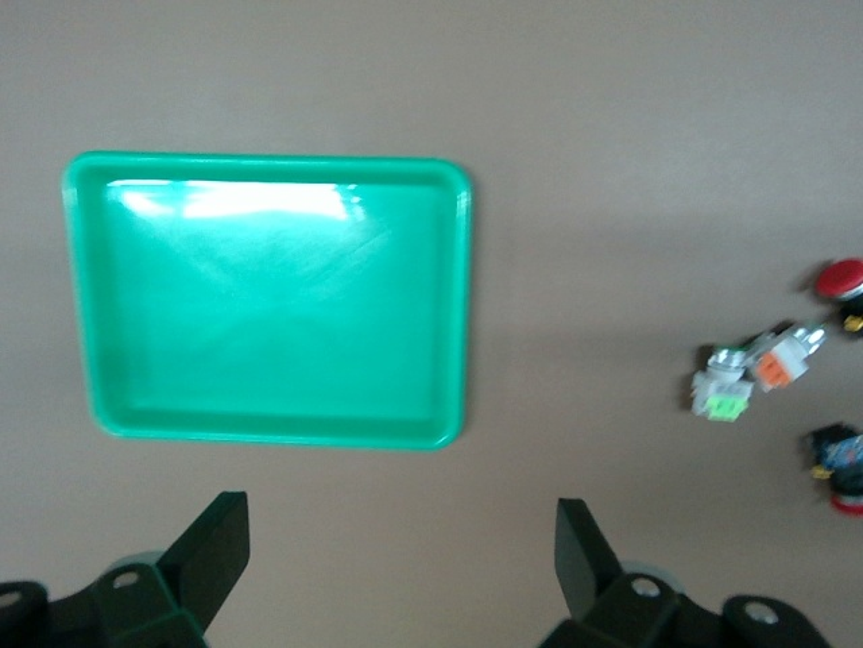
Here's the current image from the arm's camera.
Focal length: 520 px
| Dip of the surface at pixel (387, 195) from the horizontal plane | 2 deg |
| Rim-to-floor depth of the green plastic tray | 23mm |
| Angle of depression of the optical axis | 78 deg |
